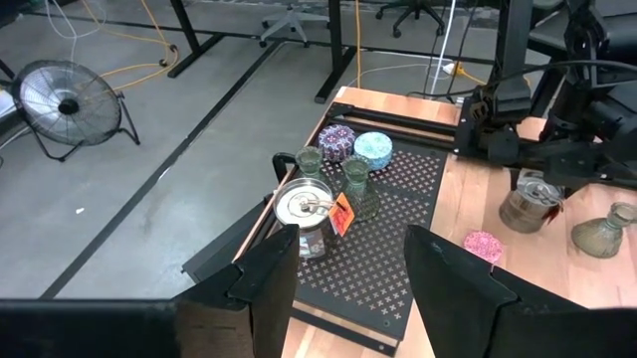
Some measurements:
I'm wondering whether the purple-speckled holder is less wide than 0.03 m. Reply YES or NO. NO
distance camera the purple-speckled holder 0.55 m
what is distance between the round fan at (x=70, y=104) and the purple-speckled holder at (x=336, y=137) 2.13 m
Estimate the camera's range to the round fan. 1.94 m
